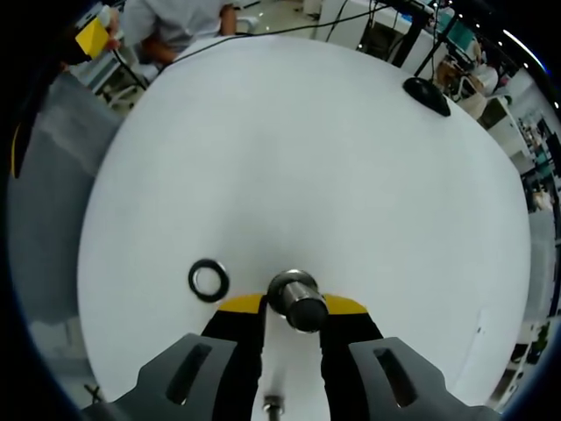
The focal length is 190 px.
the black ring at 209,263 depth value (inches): 5.2
